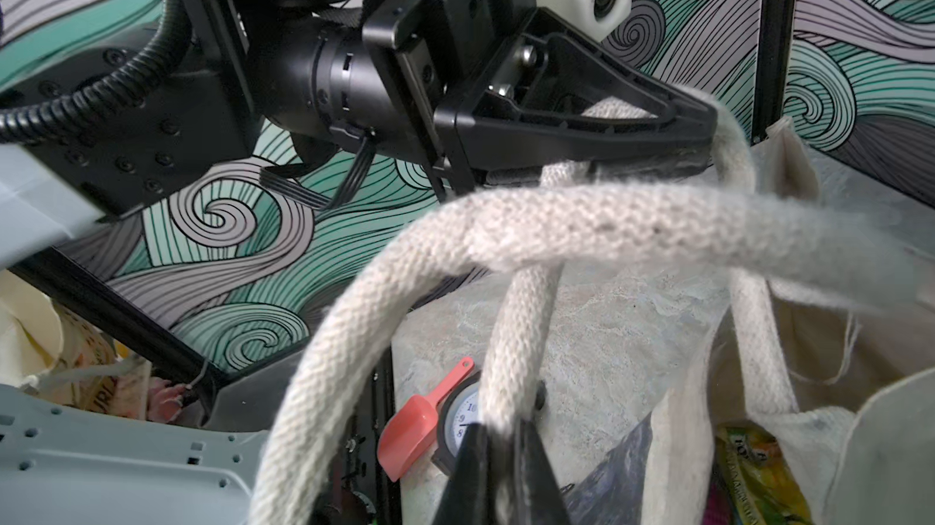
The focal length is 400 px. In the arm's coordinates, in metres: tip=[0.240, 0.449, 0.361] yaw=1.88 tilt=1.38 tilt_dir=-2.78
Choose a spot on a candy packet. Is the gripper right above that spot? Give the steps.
Candy packet: at (766, 491)
Spot straight below the gripper: (493, 443)
Gap right in the image ≈ 0.124 m
Gap up in the image ≈ 0.063 m (measured in the arm's xy plane; from this camera angle, the point appears below the landing spot)
Image right, in the arm's axes = (cos(yaw), sin(yaw)) = (cos(1.88), sin(1.88)) = (-0.304, 0.953)
Image up, in the arm's axes = (-sin(yaw), cos(yaw)) = (-0.953, -0.304)
Move = gap right × image right + gap up × image up = 0.124 × (-0.304, 0.953) + 0.063 × (-0.953, -0.304) = (-0.098, 0.099) m
Target = tip + move = (0.240, 0.449) + (-0.098, 0.099) = (0.142, 0.548) m
Distance to move = √((-0.098)² + 0.099²) = 0.139 m
Lined up (within 0.02 m)? 0.139 ≥ 0.02, so no
